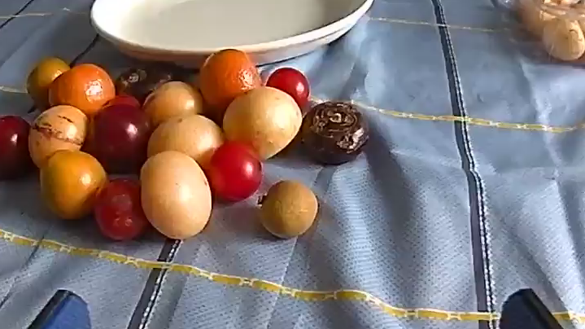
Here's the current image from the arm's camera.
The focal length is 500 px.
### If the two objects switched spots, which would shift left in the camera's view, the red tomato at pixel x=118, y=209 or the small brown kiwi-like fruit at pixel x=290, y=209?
the small brown kiwi-like fruit

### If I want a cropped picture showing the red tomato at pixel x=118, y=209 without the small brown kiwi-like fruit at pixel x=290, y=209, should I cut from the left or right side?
right

